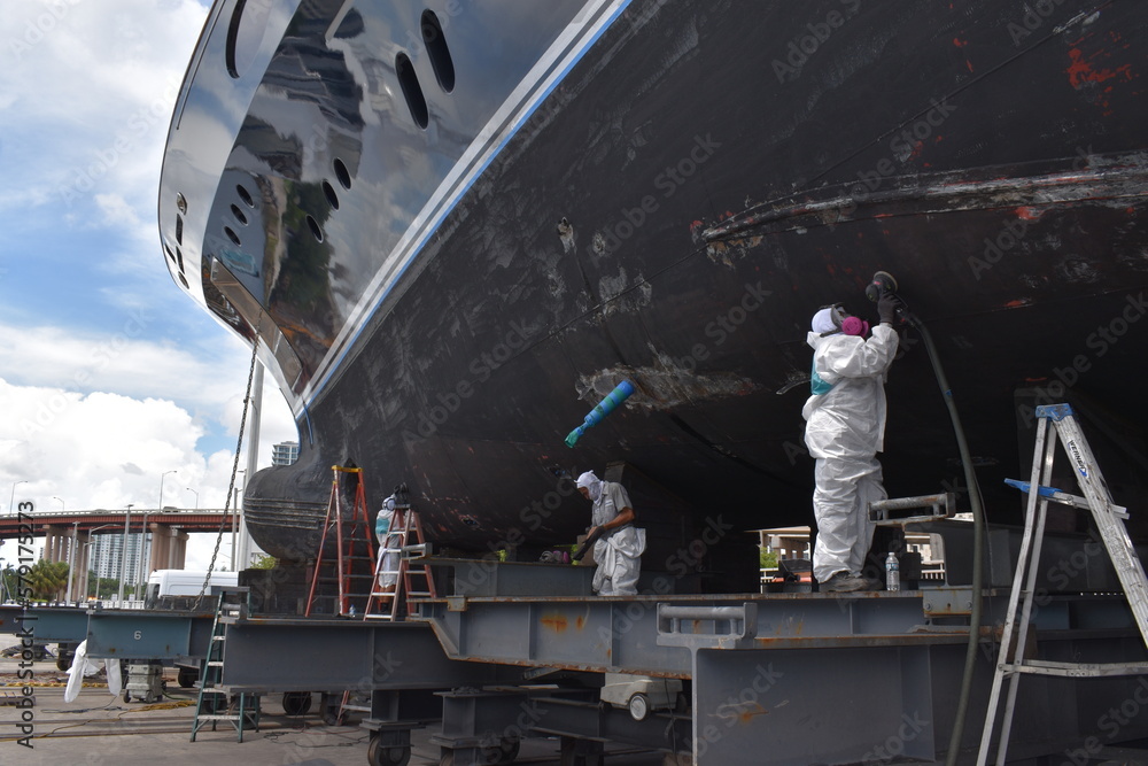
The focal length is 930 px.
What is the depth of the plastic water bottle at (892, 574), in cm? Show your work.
Endpoints: (891, 551), (893, 591)
True span: about 17.8 cm
Span in the image = sqrt((893 - 891)^2 + (591 - 551)^2) = 40 px
Depth = focal length * true span / span in the image = 930 * 17.8 / 40 = 413.9 cm
